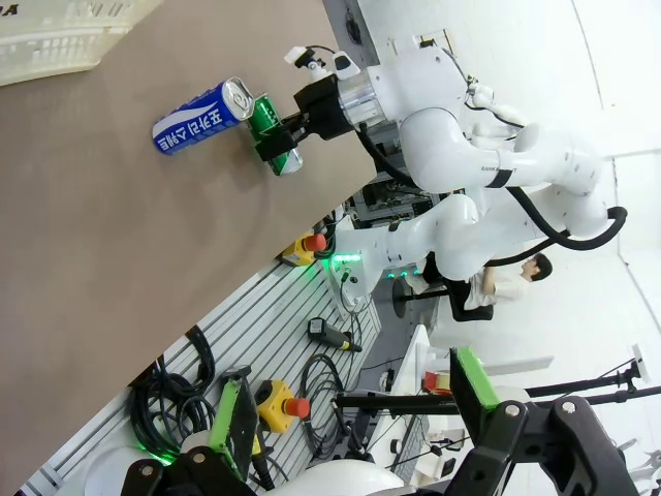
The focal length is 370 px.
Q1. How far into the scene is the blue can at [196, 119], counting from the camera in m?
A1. 0.366

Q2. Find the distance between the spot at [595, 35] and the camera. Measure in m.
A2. 2.451

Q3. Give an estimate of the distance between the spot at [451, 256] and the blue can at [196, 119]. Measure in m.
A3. 0.681

